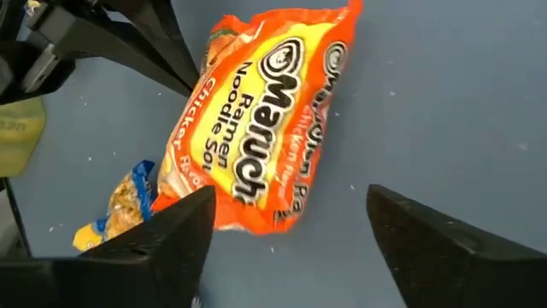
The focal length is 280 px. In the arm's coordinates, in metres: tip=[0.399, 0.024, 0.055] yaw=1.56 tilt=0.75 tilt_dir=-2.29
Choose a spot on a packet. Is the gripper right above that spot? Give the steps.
Packet: at (244, 148)
Going straight down, the gripper lands at: (341, 194)
Offset right in the image ≈ -0.027 m
Offset up in the image ≈ 0.021 m
Image right, in the arm's axes = (cos(yaw), sin(yaw)) = (cos(1.56), sin(1.56)) = (0.011, 1.000)
Image up, in the arm's axes = (-sin(yaw), cos(yaw)) = (-1.000, 0.011)
Move = offset right · image right + offset up · image up = -0.027 · (0.011, 1.000) + 0.021 · (-1.000, 0.011) = (-0.021, -0.027) m
New position = tip + move = (0.399, 0.024) + (-0.021, -0.027) = (0.378, -0.003) m
Length of the move = √((-0.021)² + (-0.027)²) = 0.034 m
Lined up (within 0.02 m)? 0.034 ≥ 0.02, so no
